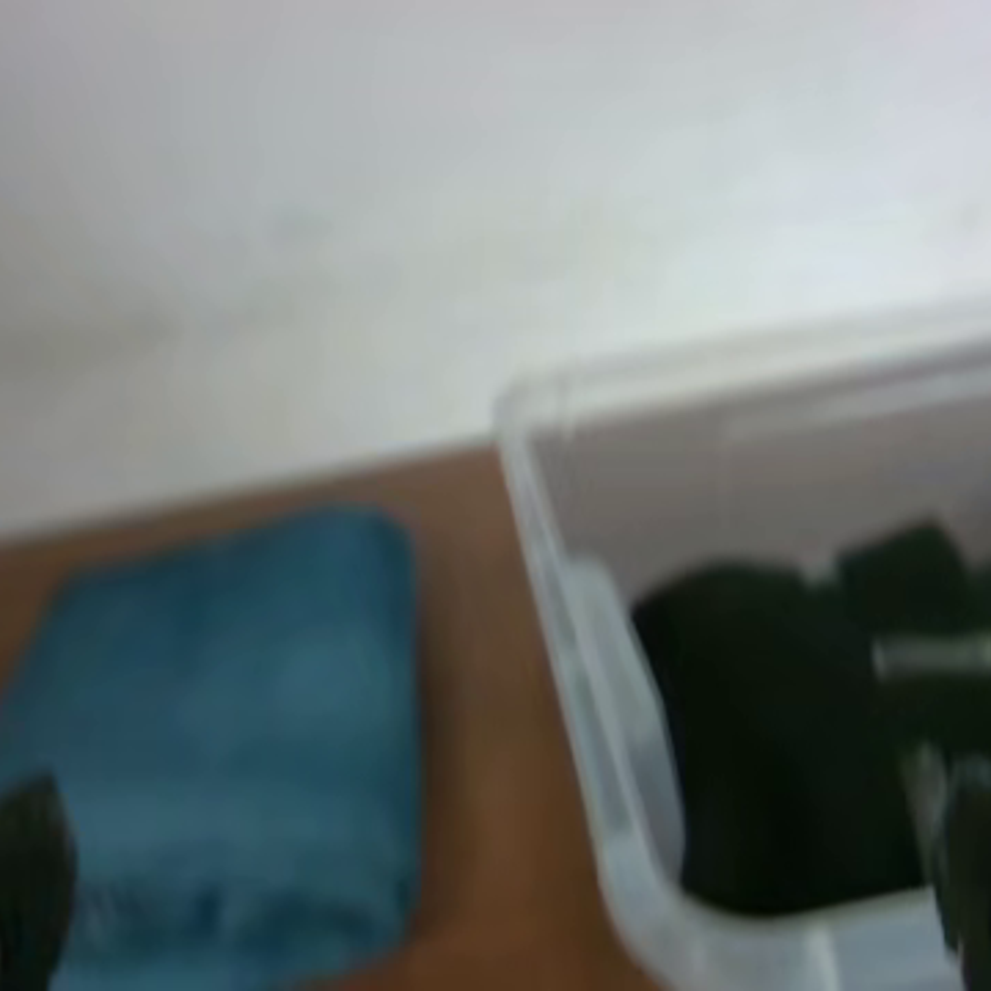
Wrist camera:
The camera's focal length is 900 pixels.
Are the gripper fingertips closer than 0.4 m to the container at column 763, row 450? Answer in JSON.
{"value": true}
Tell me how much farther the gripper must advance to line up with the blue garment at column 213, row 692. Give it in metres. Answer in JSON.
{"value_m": 0.225}
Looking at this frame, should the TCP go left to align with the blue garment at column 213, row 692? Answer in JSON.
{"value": true}
